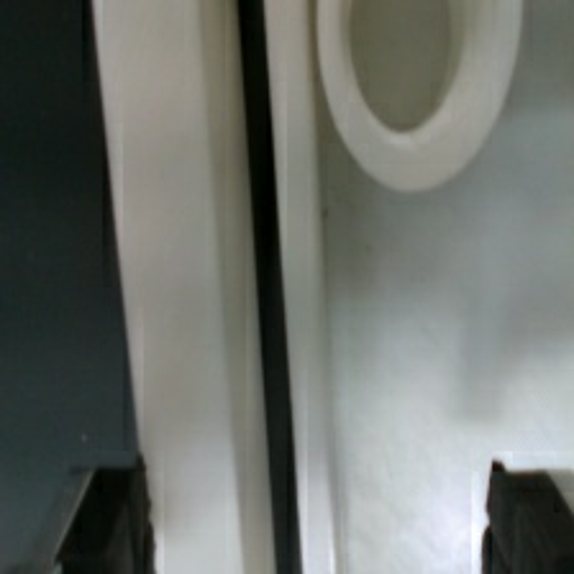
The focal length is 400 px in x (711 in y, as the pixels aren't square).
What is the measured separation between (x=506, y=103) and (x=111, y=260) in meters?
0.10

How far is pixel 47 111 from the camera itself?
0.11m

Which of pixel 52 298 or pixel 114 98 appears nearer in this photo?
pixel 114 98

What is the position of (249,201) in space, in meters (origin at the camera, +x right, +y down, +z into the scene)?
(-0.009, -0.010, 0.084)

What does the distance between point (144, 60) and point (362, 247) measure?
0.05 metres

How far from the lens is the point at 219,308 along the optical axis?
0.08 meters

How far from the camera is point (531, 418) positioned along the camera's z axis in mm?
98

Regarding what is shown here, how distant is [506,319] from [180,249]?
74 millimetres

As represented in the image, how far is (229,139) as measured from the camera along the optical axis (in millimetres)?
74

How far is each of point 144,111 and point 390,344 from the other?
63 millimetres

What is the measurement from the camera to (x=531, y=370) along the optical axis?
0.10 m

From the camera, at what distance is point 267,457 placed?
0.302 feet

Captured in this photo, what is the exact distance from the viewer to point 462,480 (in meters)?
0.10

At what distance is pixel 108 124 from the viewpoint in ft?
0.25

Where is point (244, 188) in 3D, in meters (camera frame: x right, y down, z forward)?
(-0.009, -0.011, 0.082)

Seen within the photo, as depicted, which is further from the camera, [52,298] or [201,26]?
[52,298]

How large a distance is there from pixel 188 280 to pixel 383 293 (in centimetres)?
4.7

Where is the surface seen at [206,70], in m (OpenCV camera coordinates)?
(-0.015, -0.022, 0.074)

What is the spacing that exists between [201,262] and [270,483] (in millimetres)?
34

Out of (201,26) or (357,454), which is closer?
(201,26)

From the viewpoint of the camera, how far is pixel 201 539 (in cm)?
8.6
